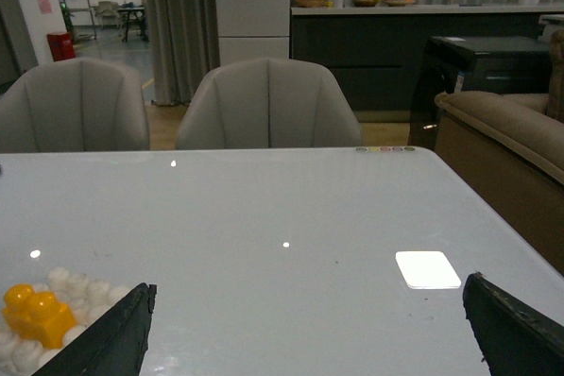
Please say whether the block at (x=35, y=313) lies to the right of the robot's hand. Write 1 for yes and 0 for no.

0

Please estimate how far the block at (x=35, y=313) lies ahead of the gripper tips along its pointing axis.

Approximately 18.2 centimetres.

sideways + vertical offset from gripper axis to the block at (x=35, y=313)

Left: 22.8 centimetres, down: 20.3 centimetres.

